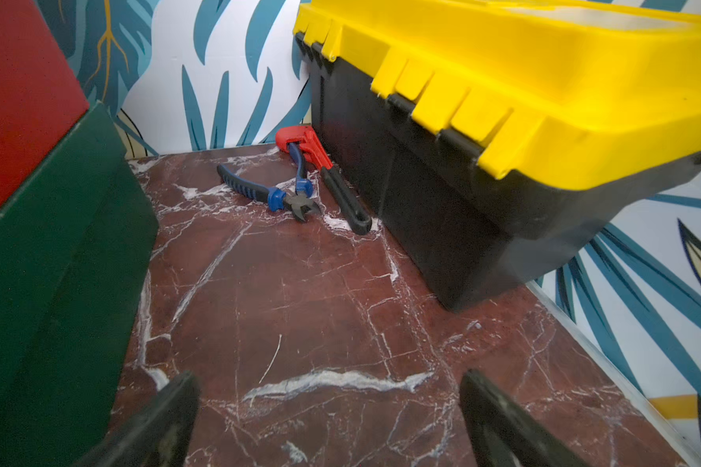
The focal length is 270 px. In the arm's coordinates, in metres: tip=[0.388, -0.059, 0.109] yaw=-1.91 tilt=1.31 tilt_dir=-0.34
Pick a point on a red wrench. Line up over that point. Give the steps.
Red wrench: at (312, 149)
Spot straight below the gripper: (325, 450)
Offset right in the image: about -0.024 m
Offset up in the image: about 0.303 m
Image right, in the arm's axes = (cos(yaw), sin(yaw)) = (cos(-1.91), sin(-1.91)) = (-0.333, -0.943)
Image up, in the arm's axes = (-sin(yaw), cos(yaw)) = (0.943, -0.333)
Move = offset right * image right + offset up * image up = -0.024 * (-0.333, -0.943) + 0.303 * (0.943, -0.333) = (0.294, -0.078) m
Target = tip + move = (0.388, -0.059) + (0.294, -0.078) = (0.682, -0.137) m
Distance to move = sqrt(0.294^2 + (-0.078)^2) = 0.304 m
Lined up already (within 0.02 m)? 0.304 >= 0.02, so no
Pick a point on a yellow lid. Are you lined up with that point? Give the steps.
Yellow lid: at (529, 80)
Spot straight below the gripper: (325, 450)
Offset right in the image: about 0.089 m
Offset up in the image: about 0.095 m
Image right, in the arm's axes = (cos(yaw), sin(yaw)) = (cos(-1.91), sin(-1.91)) = (-0.333, -0.943)
Image up, in the arm's axes = (-sin(yaw), cos(yaw)) = (0.943, -0.333)
Move = offset right * image right + offset up * image up = 0.089 * (-0.333, -0.943) + 0.095 * (0.943, -0.333) = (0.060, -0.116) m
Target = tip + move = (0.388, -0.059) + (0.060, -0.116) = (0.448, -0.175) m
Distance to move = sqrt(0.060^2 + (-0.116)^2) = 0.131 m
Lined up (within 0.02 m)? 0.131 >= 0.02, so no
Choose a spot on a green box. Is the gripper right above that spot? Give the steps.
Green box: at (46, 260)
Spot straight below the gripper: (325, 450)
Offset right in the image: about -0.143 m
Offset up in the image: about 0.051 m
Image right, in the arm's axes = (cos(yaw), sin(yaw)) = (cos(-1.91), sin(-1.91)) = (-0.333, -0.943)
Image up, in the arm's axes = (-sin(yaw), cos(yaw)) = (0.943, -0.333)
Move = offset right * image right + offset up * image up = -0.143 * (-0.333, -0.943) + 0.051 * (0.943, -0.333) = (0.096, 0.118) m
Target = tip + move = (0.388, -0.059) + (0.096, 0.118) = (0.484, 0.059) m
Distance to move = sqrt(0.096^2 + 0.118^2) = 0.152 m
Lined up (within 0.02 m)? 0.152 >= 0.02, so no
